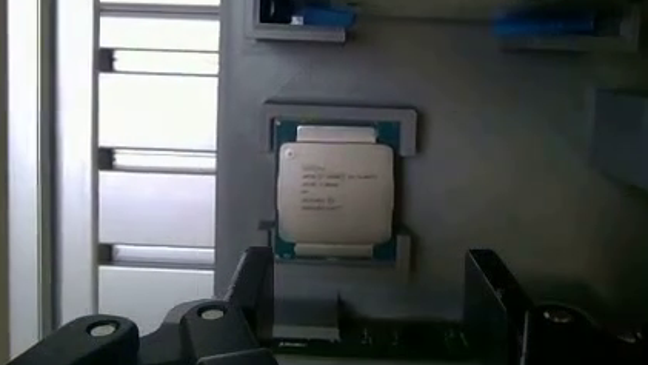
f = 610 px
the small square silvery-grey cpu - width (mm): 41
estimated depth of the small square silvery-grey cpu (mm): 215
